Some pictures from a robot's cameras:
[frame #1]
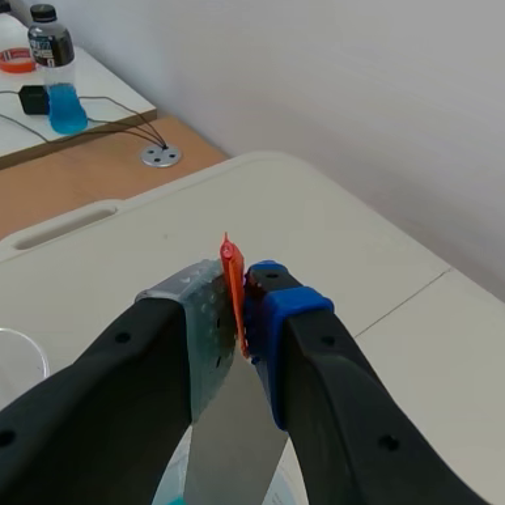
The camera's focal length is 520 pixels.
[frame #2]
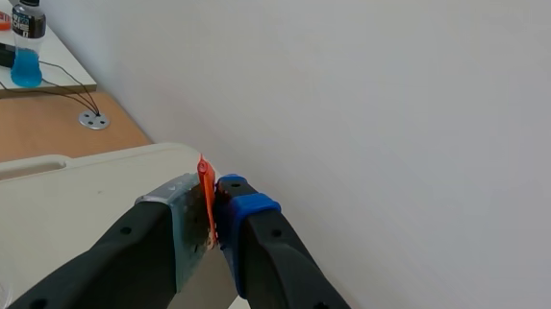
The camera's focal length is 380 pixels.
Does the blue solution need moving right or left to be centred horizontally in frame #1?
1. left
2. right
2
